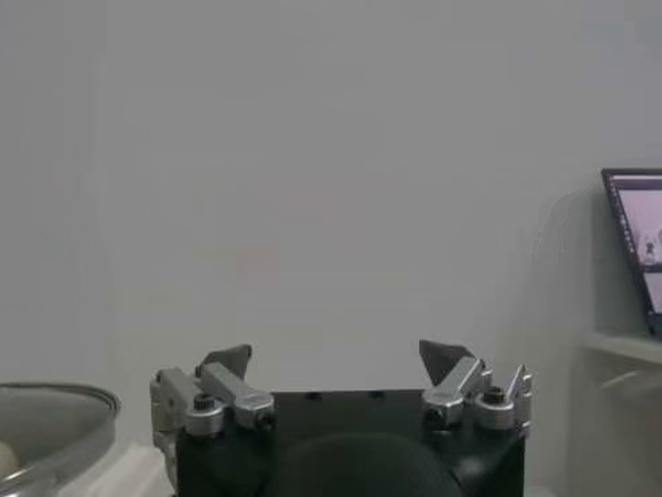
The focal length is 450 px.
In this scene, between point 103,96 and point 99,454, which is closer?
point 99,454

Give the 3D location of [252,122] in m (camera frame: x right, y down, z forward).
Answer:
(-0.117, -0.188, 0.666)

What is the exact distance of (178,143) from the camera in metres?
0.657

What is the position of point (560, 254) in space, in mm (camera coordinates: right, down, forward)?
(359, 10, 697)

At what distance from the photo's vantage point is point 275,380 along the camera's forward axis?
66.4 cm

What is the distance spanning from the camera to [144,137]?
2.141 ft

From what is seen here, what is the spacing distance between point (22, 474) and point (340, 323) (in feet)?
1.565

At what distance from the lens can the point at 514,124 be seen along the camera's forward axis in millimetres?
696

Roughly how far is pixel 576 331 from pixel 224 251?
559 millimetres

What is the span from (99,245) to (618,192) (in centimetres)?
77.0

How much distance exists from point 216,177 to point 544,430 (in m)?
0.634

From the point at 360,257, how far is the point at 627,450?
0.501m

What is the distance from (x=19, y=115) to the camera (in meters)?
0.635

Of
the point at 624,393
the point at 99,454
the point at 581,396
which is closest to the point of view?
the point at 99,454

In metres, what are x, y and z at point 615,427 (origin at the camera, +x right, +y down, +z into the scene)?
(0.432, 0.271, 0.670)

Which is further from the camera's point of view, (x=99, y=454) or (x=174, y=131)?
(x=174, y=131)

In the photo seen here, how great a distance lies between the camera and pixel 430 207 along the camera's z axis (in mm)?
684

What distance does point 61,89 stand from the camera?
0.642 metres

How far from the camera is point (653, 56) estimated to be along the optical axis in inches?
28.22

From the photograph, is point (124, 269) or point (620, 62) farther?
point (620, 62)

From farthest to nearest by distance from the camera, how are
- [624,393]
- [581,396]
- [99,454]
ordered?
1. [581,396]
2. [624,393]
3. [99,454]

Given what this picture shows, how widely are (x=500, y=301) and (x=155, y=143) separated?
57.5 centimetres

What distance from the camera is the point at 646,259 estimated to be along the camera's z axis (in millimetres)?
624
